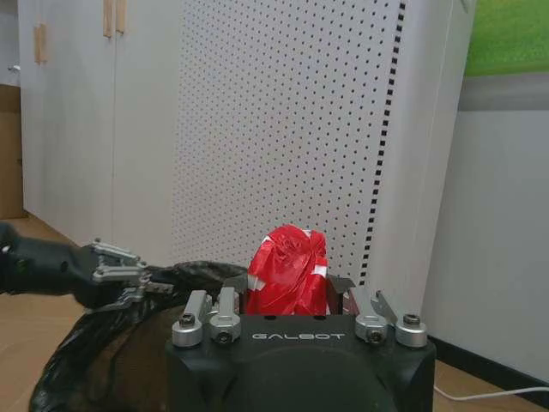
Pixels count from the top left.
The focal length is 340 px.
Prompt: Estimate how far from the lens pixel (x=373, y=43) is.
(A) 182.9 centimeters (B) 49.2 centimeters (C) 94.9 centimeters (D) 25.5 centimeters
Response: B

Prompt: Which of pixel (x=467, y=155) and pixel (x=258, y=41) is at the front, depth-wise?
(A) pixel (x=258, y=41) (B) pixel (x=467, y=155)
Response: A

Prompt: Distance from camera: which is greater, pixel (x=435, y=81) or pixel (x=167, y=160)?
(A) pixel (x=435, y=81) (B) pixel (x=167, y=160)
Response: B

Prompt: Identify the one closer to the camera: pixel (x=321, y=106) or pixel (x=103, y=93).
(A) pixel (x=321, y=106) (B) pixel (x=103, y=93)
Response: A

